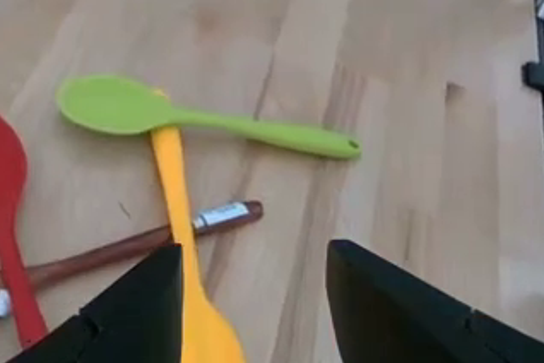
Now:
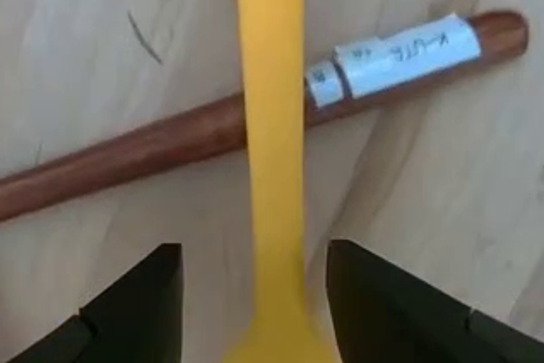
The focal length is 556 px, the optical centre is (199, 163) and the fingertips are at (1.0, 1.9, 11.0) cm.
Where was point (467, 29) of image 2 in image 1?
[242, 205]
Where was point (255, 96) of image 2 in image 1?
[175, 221]
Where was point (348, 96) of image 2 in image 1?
[206, 225]
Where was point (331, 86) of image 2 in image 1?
[199, 222]
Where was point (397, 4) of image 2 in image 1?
[217, 199]
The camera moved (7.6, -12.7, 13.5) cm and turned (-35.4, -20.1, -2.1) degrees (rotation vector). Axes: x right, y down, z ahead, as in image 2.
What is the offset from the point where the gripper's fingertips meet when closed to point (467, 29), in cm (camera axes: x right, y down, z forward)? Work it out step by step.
Same point in image 1: (242, 205)
Lens distortion: small
Corrected for the turn = (242, 205) rotated by (35.4, 20.1, 2.1) degrees = (493, -186)
Shift in y = -186 - 29 = -215 px
Pixels from centre = -186 - 163 = -349 px
Depth = (focal length * move down - pixels from centre * move ahead) / shift = (556 * (-12.7) - (-349) * 13.5) / (-215) = (-7061.2 - (-4711.5)) / (-215) = -2349.7 / (-215) = 10.9 cm
Right of the camera = (x - centre x) * depth / focal length = (467 - 199) * 10.9 / 556 = 5.3 cm
Down from the camera = (y - centre y) * depth / focal length = (29 - 163) * 10.9 / 556 = -2.6 cm
Offset = (right, down, depth) - fingertips = (5.3, -2.6, 10.9) - (1.0, 1.9, 11.0) = (4.3, -4.5, -0.1) cm
Between the fingers? no
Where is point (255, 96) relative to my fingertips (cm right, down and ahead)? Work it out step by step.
Same point in image 1: (175, 221)
Lens distortion: small
Corrected for the turn = (175, 221) rotated by (35.4, 20.1, 2.1) degrees = (399, -159)
Shift in y = -159 - 96 = -255 px
Pixels from centre = -159 - 163 = -322 px
Depth = (focal length * move down - pixels from centre * move ahead) / shift = (556 * (-12.7) - (-322) * 13.5) / (-255) = (-7061.2 - (-4347)) / (-255) = -2714.2 / (-255) = 10.6 cm
Right of the camera = (x - centre x) * depth / focal length = (255 - 199) * 10.6 / 556 = 1.1 cm
Down from the camera = (y - centre y) * depth / focal length = (96 - 163) * 10.6 / 556 = -1.3 cm
Offset = (right, down, depth) - fingertips = (1.1, -1.3, 10.6) - (1.0, 1.9, 11.0) = (0.1, -3.2, -0.4) cm
Between the fingers? no
